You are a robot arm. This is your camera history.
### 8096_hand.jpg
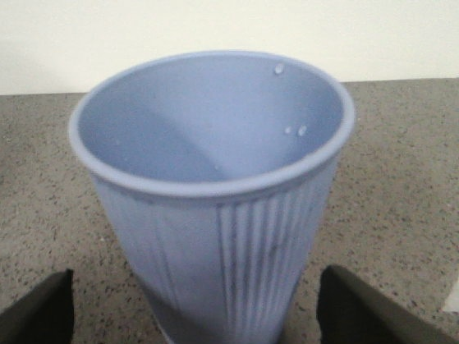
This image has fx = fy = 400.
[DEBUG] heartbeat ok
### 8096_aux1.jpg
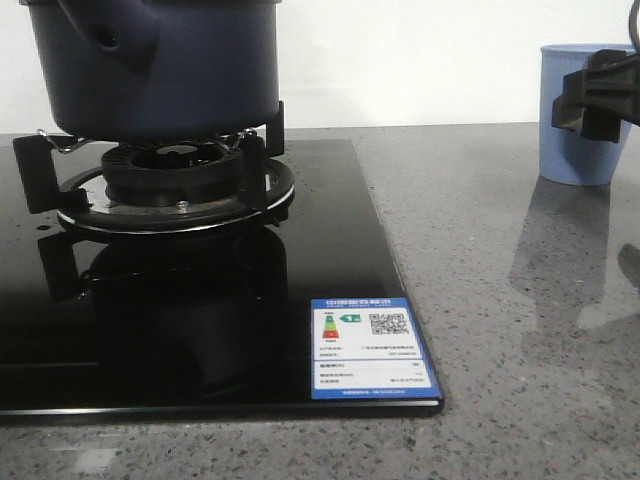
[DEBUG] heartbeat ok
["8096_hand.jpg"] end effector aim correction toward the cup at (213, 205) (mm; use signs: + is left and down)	[-3, -33]
